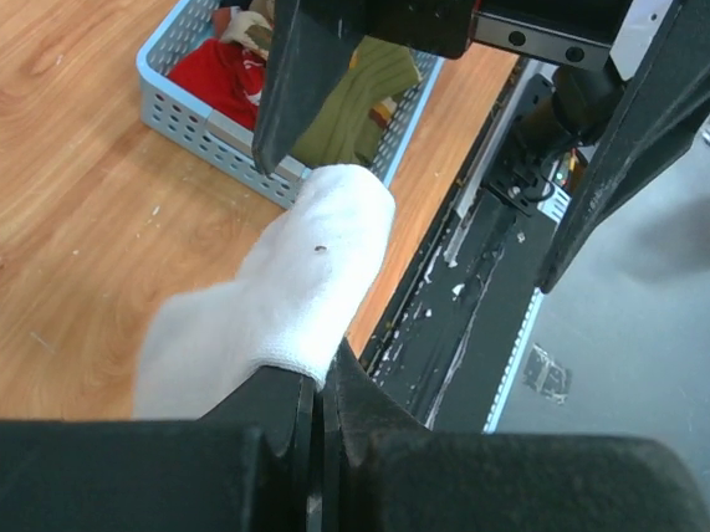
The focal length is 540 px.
- Let me know the depth of the surface at 594,376. I need it in millimeters. No need to be exact.
= 582
- closest to cam between the surface at 621,371 and the surface at 327,22?
= surface at 327,22
- Can you estimate how far the surface at 525,322 is from the surface at 105,29? I need it in millimeters. No need to be exact.
= 486
- What is the depth value of the surface at 105,29? I need it in millimeters. No need to be exact.
= 455
- Let me know the depth of the surface at 418,405. I need it in millimeters. No need to be exact.
= 481
- How far away from the viewer does the surface at 525,322 sit? I need it in millimeters. No need to be exact.
= 561
- How far away does the surface at 582,284 sit from the point where this was shot? I need it in millimeters. No need to be exact.
= 615
